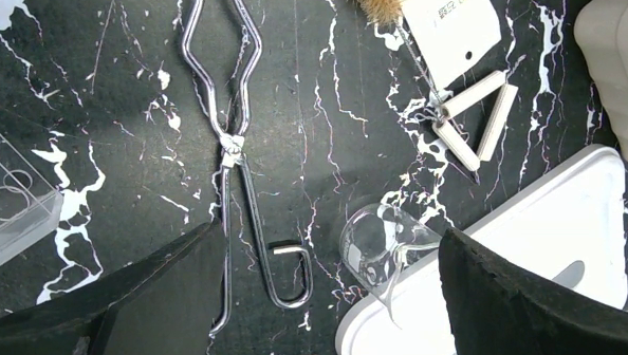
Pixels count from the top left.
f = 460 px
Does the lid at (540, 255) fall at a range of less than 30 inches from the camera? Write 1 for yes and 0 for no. 1
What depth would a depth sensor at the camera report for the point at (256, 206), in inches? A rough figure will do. Roughly 10 inches from the viewpoint.
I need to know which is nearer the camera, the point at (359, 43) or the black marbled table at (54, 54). The black marbled table at (54, 54) is closer.
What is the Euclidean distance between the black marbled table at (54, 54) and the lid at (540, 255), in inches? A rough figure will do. 15 inches or so.
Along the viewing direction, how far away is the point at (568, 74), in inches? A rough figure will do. Depth: 13 inches.
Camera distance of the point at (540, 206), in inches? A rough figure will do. The depth is 14 inches.
